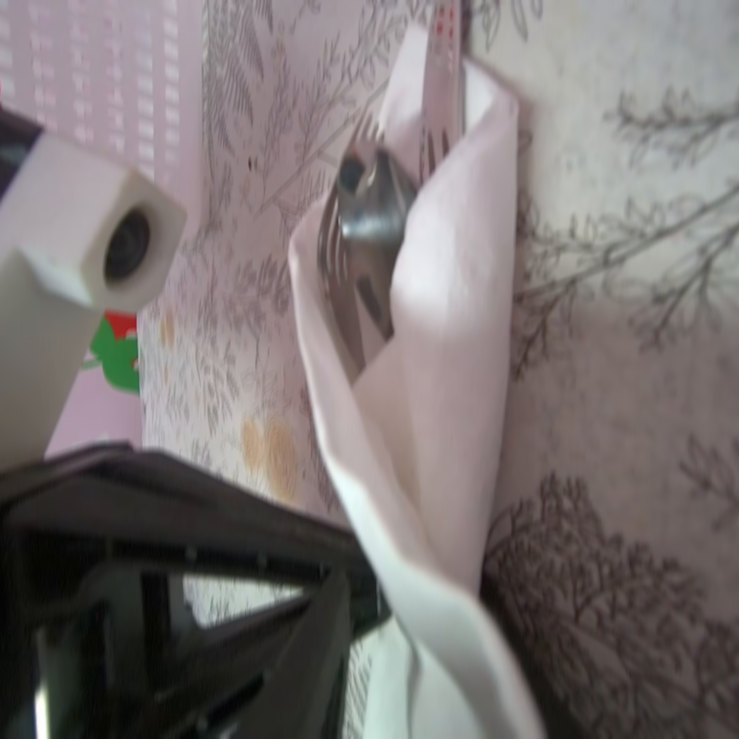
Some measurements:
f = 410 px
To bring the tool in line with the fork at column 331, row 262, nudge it left.
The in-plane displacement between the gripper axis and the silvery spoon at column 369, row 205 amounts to 0.3 in left and 2.9 in up.
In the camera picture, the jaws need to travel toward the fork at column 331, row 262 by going up.
